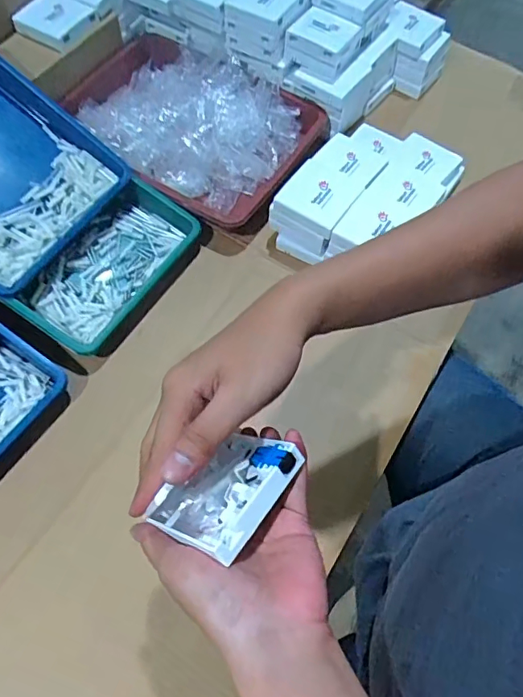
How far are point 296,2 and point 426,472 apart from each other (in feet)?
2.124

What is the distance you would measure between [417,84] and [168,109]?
0.408 m

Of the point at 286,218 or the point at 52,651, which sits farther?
the point at 286,218

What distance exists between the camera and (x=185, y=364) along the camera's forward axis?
0.328 metres

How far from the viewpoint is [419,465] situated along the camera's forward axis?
583 mm

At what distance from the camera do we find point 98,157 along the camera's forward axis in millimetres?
655

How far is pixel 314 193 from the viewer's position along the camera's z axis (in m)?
0.631

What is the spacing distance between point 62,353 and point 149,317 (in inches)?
4.48

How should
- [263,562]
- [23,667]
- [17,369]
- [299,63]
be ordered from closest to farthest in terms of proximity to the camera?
[263,562], [23,667], [17,369], [299,63]

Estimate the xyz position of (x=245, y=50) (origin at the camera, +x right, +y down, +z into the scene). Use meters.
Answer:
(-0.023, -0.430, 0.731)

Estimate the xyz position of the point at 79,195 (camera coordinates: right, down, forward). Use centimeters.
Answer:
(-23.1, -19.4, 64.2)

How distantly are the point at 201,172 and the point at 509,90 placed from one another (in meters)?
0.548

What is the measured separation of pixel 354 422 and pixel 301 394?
0.227ft

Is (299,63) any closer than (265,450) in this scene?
No

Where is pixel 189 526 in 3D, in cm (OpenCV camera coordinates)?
(-4.8, 11.9, 33.9)

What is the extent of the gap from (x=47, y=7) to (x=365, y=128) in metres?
0.478

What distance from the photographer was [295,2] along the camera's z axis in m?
0.700

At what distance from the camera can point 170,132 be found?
27.61 inches

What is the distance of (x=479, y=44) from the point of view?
238.4 centimetres

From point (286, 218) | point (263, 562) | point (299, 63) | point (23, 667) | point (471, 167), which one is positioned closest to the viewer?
point (263, 562)

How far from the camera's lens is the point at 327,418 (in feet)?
1.938

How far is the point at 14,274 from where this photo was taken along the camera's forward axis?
58.3 centimetres
